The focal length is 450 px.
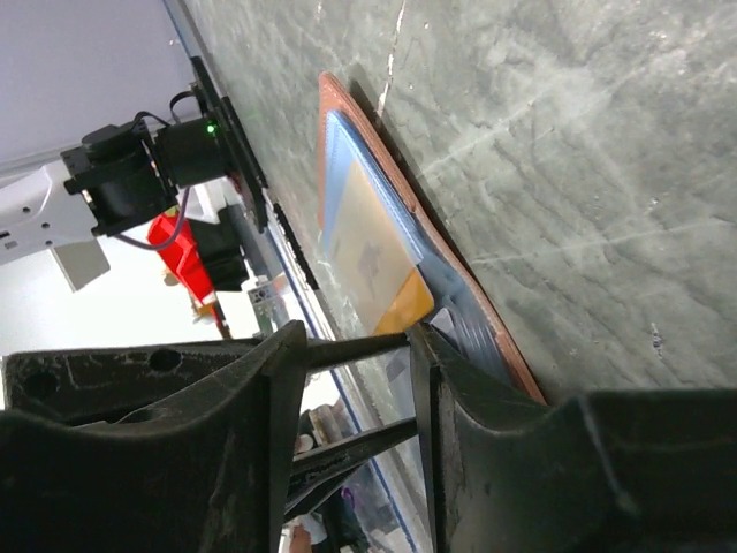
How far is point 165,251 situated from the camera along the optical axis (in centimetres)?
94.3

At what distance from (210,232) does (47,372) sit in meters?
0.775

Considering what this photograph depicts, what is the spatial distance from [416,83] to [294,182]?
18.2 centimetres

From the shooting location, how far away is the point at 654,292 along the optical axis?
2.94 inches

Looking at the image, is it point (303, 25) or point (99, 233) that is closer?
point (303, 25)

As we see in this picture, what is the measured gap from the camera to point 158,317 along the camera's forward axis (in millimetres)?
2959

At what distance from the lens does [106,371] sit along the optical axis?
145 millimetres

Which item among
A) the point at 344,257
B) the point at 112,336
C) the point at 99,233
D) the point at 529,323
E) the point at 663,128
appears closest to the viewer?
the point at 663,128

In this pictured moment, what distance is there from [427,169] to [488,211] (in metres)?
0.027

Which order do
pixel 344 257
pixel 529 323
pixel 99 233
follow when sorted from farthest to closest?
pixel 99 233 > pixel 344 257 > pixel 529 323

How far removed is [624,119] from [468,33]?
41 mm

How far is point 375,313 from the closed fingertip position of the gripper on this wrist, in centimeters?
4.0

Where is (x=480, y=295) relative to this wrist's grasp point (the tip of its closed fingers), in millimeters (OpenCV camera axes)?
(31, -11, -26)

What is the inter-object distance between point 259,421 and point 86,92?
77.0 centimetres

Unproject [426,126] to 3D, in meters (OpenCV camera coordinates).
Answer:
(0.013, -0.039, 0.121)

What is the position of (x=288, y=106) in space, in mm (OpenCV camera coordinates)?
(-47, -88, 238)

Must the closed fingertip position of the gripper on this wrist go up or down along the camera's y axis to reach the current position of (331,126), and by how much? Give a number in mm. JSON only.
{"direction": "up", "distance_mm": 66}

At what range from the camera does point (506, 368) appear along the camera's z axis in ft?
0.394

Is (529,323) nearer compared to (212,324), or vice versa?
(529,323)

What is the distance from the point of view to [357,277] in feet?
0.644

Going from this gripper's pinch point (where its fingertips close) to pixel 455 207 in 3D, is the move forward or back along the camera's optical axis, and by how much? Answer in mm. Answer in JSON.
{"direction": "back", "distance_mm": 27}

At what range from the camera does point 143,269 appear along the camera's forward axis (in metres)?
3.021

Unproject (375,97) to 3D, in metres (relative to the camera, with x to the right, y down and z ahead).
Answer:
(0.000, -0.055, 0.141)

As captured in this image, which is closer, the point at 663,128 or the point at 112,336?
the point at 663,128

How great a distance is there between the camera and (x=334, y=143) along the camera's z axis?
15.4cm

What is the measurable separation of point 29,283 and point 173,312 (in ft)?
2.789

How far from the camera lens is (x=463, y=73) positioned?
9.9 centimetres
